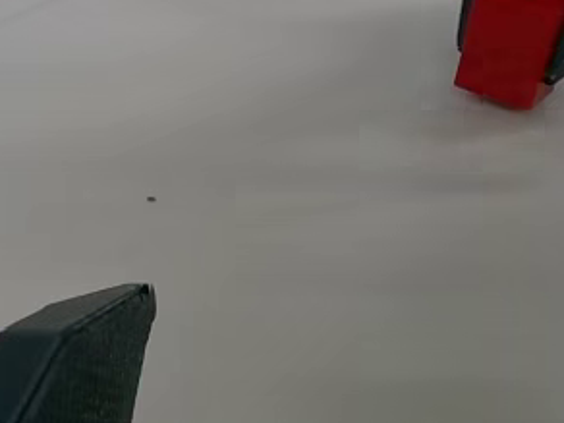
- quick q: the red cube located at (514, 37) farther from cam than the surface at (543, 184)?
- yes
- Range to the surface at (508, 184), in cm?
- 24.7 cm
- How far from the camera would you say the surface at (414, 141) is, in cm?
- 26.6 cm
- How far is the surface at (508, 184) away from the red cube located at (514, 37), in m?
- 0.069 m
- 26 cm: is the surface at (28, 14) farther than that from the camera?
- yes
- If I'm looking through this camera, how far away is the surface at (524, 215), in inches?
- 9.2 in
